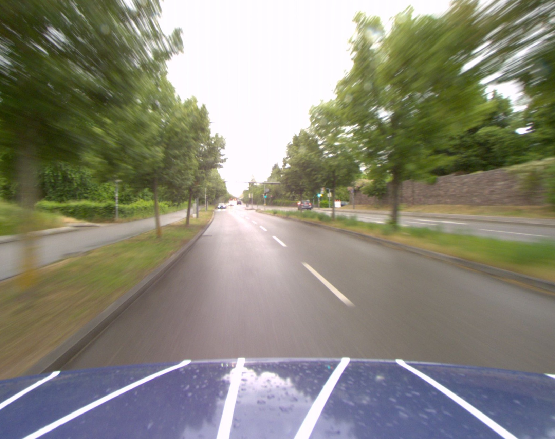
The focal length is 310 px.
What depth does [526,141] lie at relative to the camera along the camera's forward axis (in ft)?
92.3

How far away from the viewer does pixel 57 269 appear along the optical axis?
6.80 meters

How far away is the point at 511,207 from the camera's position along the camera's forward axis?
2484cm

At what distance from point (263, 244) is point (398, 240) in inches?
187

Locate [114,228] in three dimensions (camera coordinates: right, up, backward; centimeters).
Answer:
(-963, -52, -1709)

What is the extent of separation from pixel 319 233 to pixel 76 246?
34.0 ft

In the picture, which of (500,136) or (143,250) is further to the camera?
(500,136)

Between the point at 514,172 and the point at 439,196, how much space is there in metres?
8.23

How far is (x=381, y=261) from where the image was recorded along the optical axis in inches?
487

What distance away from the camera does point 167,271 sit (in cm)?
716

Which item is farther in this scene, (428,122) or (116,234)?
(116,234)

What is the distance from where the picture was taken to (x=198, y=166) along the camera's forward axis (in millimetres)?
16662

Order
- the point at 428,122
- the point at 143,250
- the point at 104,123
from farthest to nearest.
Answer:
the point at 428,122 → the point at 143,250 → the point at 104,123

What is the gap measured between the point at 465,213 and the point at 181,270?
2630 cm

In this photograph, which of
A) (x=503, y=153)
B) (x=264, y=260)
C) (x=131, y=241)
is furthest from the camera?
(x=503, y=153)

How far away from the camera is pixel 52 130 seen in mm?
4282

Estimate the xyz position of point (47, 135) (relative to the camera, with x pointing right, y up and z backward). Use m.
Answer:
(-3.58, 1.30, -4.33)

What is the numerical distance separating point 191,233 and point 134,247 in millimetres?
5423

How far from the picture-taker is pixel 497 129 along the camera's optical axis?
93.5 feet

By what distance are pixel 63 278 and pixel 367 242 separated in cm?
978

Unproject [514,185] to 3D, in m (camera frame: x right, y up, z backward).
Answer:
(17.15, 2.59, -24.97)

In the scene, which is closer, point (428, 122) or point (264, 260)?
point (264, 260)

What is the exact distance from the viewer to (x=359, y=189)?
4920 centimetres
